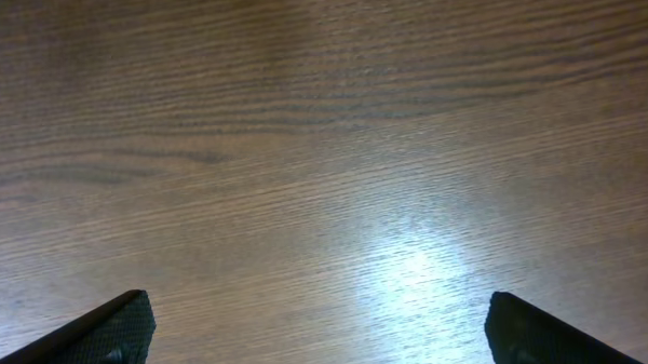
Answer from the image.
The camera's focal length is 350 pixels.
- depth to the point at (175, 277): 8 in
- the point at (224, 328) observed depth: 8 in
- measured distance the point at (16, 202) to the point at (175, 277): 3 in
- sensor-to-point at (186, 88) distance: 7 in
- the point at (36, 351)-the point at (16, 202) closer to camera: the point at (36, 351)
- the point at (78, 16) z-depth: 6 in
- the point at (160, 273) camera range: 8 in
